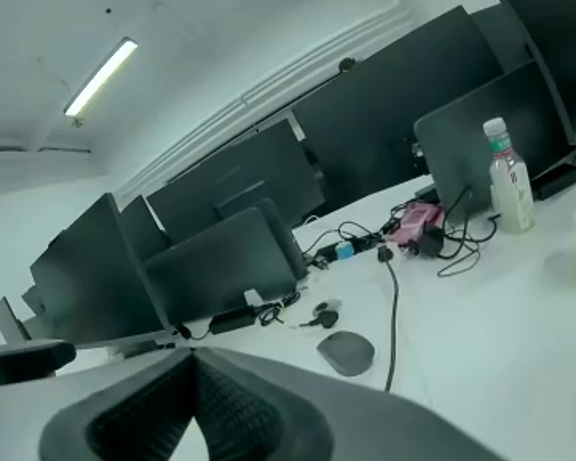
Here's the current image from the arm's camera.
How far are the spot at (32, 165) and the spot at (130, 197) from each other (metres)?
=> 1.70
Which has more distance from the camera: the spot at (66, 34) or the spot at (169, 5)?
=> spot at (169, 5)
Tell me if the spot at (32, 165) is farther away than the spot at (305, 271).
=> yes
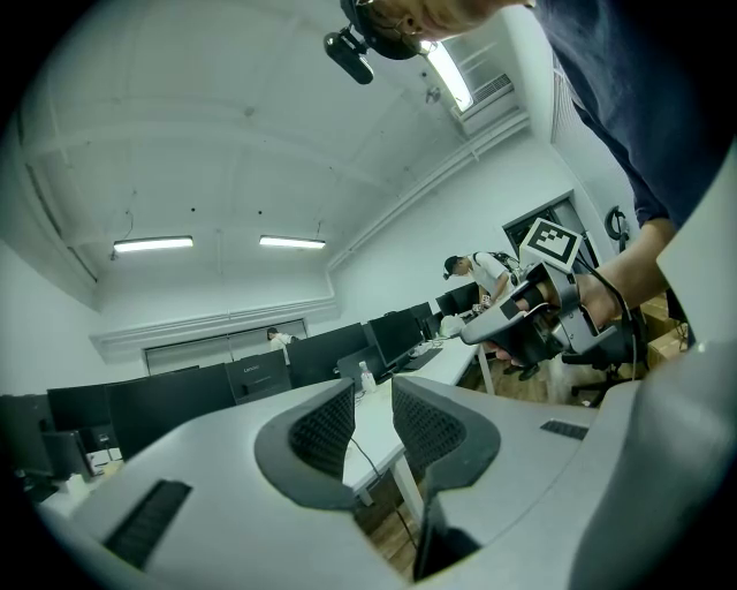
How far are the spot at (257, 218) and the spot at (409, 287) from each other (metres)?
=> 3.02
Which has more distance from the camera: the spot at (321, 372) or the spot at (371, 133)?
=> spot at (371, 133)
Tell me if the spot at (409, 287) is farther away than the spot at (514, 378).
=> yes
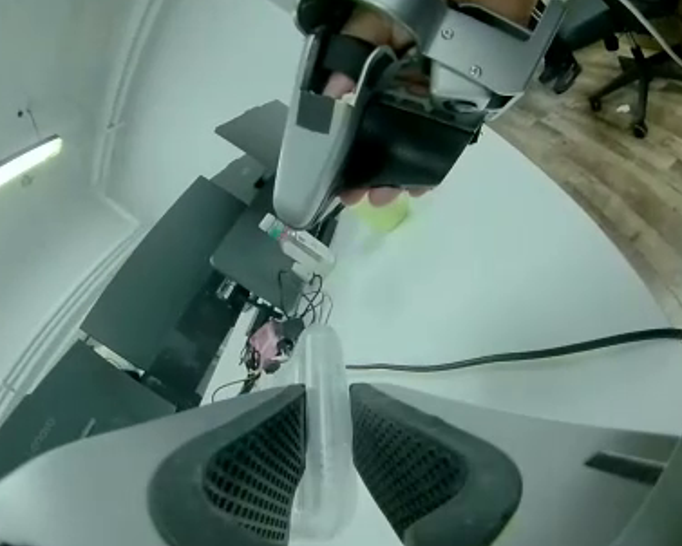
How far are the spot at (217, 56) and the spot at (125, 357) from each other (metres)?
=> 2.70
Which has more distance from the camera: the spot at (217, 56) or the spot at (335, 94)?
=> spot at (217, 56)
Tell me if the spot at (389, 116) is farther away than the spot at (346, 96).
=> yes
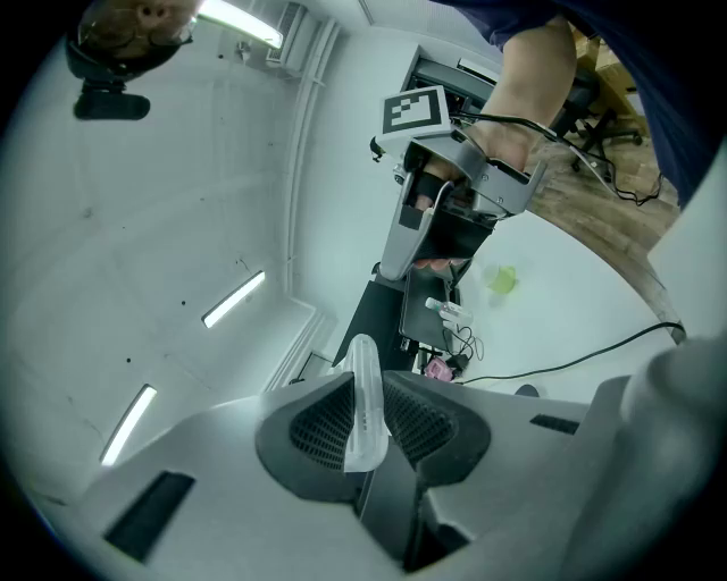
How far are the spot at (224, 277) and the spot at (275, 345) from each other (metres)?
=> 1.58
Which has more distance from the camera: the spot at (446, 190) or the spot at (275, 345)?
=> spot at (275, 345)
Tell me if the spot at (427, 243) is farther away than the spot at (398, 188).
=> no
